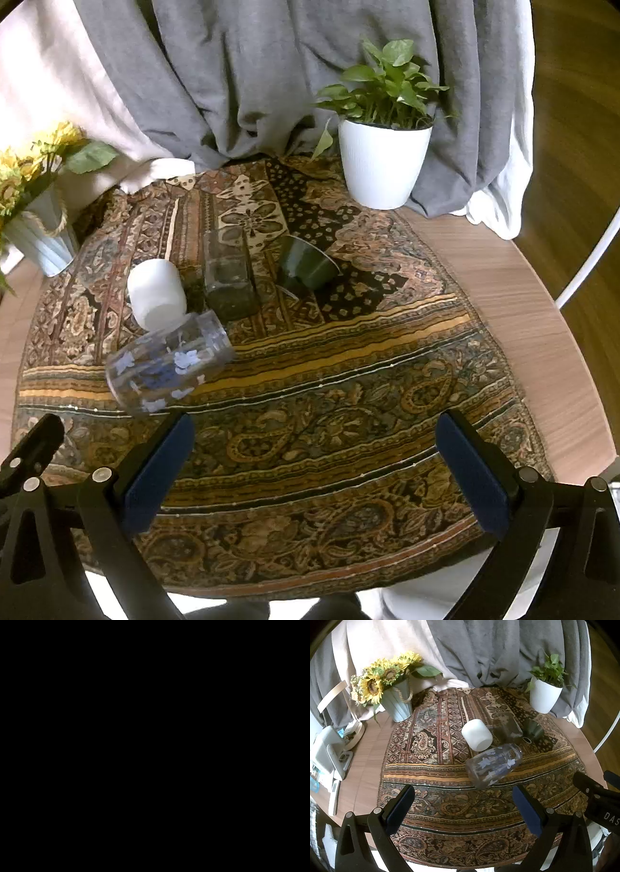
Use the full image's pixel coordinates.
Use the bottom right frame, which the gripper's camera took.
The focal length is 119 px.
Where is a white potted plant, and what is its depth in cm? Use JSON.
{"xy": [545, 696], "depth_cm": 34.8}
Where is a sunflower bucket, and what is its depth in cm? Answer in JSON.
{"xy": [398, 702], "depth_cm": 35.9}
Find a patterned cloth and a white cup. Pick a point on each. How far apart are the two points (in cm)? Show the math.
Patterned cloth: at (436, 771), depth ≈ 29.1 cm
White cup: at (477, 734), depth ≈ 28.4 cm
Offset across the image ≈ 13.6 cm
Depth offset = 29.1 − 28.4 = 0.7 cm
Straight-line distance = √(offset across the image² + depth offset²) = √(13.6² + 0.7²) = 13.6 cm
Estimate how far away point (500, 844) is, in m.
0.18
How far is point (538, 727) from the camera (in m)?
0.29
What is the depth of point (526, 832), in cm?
18.4
